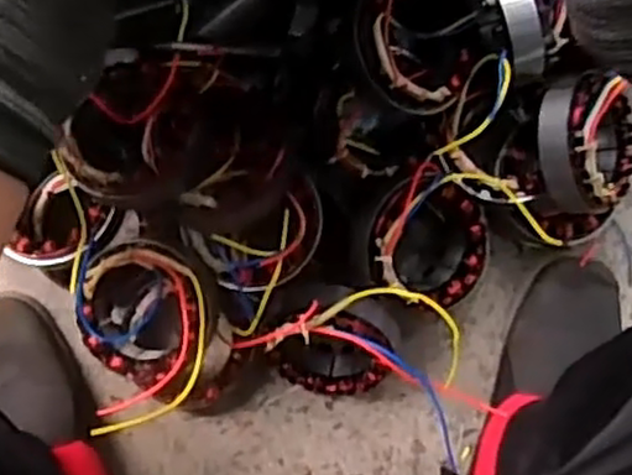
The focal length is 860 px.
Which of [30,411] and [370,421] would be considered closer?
[30,411]

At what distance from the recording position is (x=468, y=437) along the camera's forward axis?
0.816 metres

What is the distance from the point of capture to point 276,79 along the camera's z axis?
789mm

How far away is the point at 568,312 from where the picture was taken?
79.9 centimetres

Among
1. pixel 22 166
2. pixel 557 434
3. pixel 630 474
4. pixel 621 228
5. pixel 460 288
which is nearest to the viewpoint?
pixel 22 166

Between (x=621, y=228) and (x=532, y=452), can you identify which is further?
(x=621, y=228)

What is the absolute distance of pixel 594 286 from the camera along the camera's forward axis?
2.639 ft

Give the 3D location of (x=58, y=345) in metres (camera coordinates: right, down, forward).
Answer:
(-0.230, 0.097, 0.758)

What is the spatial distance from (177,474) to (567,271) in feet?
1.307

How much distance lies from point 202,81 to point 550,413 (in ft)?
1.253

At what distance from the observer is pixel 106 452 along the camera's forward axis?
0.764m

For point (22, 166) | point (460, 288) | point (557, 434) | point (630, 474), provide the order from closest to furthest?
point (22, 166), point (630, 474), point (557, 434), point (460, 288)

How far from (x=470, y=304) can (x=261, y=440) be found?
23.5 cm

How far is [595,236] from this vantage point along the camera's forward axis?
84.4 cm

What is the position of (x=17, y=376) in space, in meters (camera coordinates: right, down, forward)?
(-0.247, 0.116, 0.701)

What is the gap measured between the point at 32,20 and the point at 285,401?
23.59 inches

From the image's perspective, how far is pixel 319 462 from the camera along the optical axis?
79.7 centimetres

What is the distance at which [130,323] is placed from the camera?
2.410 ft

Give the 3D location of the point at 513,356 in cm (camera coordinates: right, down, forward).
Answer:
(17.7, 10.7, 78.8)

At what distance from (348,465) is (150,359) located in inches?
8.61

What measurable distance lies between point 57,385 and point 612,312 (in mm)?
501

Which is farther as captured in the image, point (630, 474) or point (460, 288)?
point (460, 288)

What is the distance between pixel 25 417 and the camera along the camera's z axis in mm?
698
